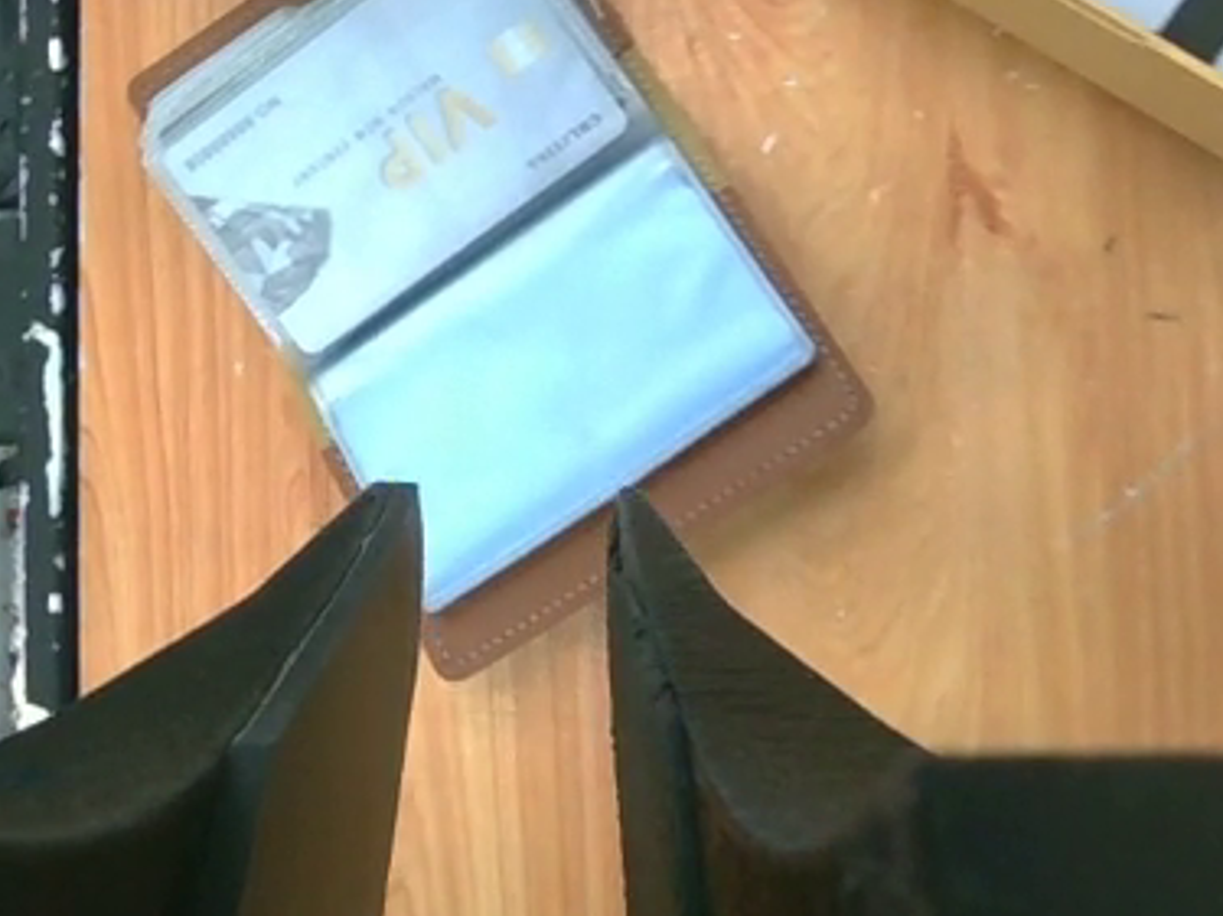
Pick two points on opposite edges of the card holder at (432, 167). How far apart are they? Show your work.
Actual size: about 9.8 cm
Edge pixels: (277, 344), (662, 99)
Size in pixels = sqrt((662 - 277)^2 + (344 - 99)^2) = 456 px
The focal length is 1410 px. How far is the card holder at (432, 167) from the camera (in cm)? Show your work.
Distance = focal length * actual size / size in pixels = 1410 * 9.8 / 456 = 30.3 cm
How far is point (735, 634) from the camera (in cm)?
10.2
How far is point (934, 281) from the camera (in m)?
0.30
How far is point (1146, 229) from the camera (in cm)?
29.3
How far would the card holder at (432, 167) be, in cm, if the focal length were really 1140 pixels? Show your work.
Distance = focal length * actual size / size in pixels = 1140 * 9.8 / 456 = 24.5 cm
